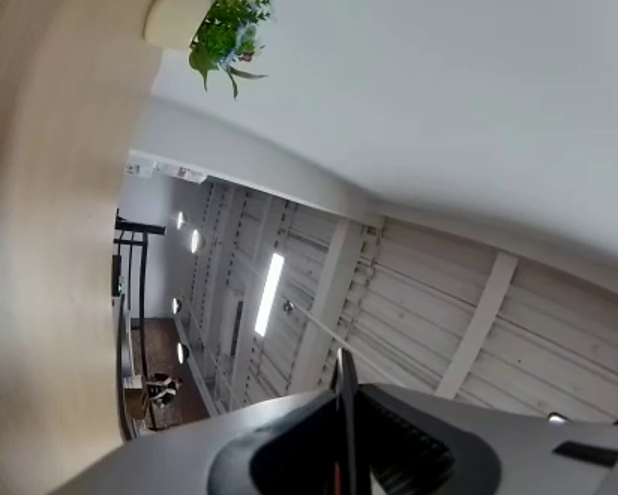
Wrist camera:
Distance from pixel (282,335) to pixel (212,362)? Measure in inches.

The distance is about 113.5in.

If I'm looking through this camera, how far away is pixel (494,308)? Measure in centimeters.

Around 126.0cm.

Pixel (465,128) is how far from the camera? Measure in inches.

It's 19.7in away.

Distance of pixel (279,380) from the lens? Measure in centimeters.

That's 361.6cm.

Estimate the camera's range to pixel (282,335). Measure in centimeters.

I'd estimate 365.7cm.

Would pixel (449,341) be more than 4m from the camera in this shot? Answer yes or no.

No.

